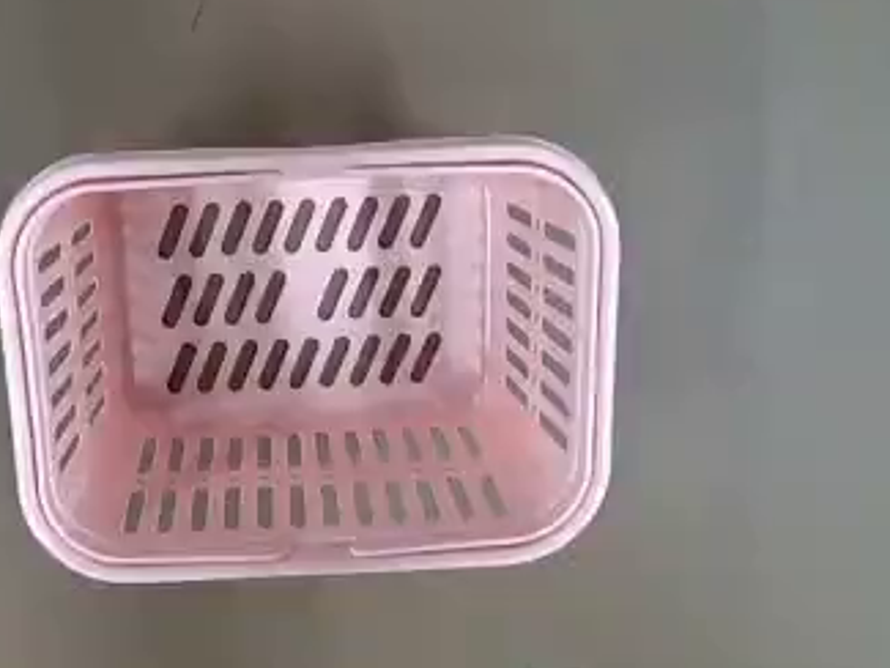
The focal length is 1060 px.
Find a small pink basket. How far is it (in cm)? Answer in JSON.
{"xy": [319, 360], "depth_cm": 63.2}
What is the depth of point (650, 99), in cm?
59.5
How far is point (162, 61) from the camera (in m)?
0.59
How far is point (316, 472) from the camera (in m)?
0.58
